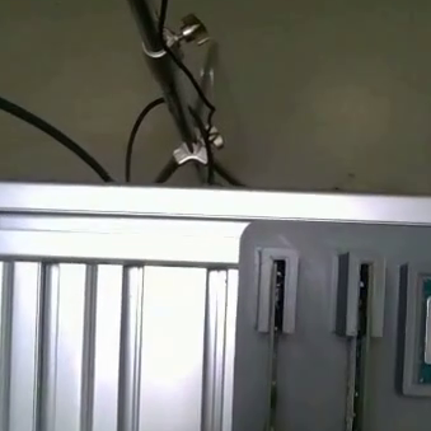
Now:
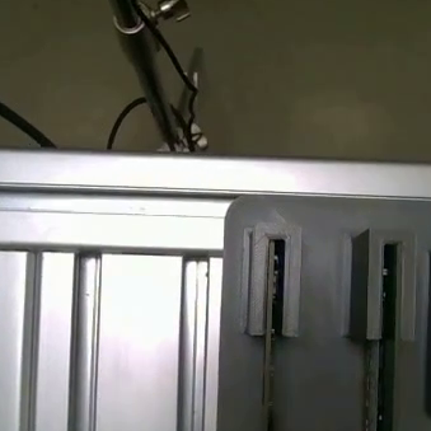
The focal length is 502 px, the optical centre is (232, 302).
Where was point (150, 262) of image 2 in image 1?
[181, 272]
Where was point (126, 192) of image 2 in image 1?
[163, 218]
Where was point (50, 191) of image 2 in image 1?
[103, 216]
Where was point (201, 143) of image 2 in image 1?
[217, 142]
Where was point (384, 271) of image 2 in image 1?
[361, 284]
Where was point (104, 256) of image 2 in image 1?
[146, 267]
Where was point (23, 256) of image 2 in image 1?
[83, 267]
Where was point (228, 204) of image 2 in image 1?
[243, 227]
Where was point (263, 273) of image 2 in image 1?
[268, 286]
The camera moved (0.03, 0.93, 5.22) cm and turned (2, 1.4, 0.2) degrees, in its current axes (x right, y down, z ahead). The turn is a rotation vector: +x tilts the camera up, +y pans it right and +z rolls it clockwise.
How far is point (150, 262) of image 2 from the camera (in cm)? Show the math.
In image 1: (181, 272)
Lens distortion: small
With the camera's turn undone = (181, 272) rotated by (-2, -1.4, -0.2) degrees = (169, 290)
Parallax in y = 290 - 262 = 28 px
Pixels from centre = 290 - 302 = -12 px
Depth = (focal length * move down - pixels from centre * move ahead) / parallax = (502 * 0.93 - (-12) * 5.22) / 28 = (466.86 - (-62.64)) / 28 = 529.5 / 28 = 18.9 cm
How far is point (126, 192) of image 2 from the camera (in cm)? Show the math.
In image 1: (163, 218)
Lens distortion: small
With the camera's turn undone = (163, 218) rotated by (-2, -1.4, -0.2) degrees = (151, 236)
Parallax in y = 236 - 192 = 44 px
Pixels from centre = 236 - 302 = -66 px
Depth = (focal length * move down - pixels from centre * move ahead) / parallax = (502 * 0.93 - (-66) * 5.22) / 44 = (466.86 - (-344.52)) / 44 = 811.38 / 44 = 18.4 cm
